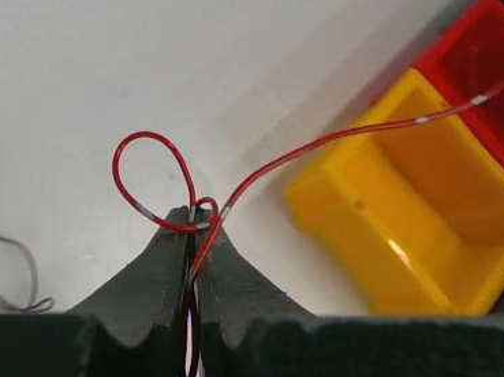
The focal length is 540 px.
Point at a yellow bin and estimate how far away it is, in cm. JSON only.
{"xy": [432, 226], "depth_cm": 44.0}
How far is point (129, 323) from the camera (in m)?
0.07
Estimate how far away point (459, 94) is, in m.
0.49
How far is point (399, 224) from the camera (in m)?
0.43
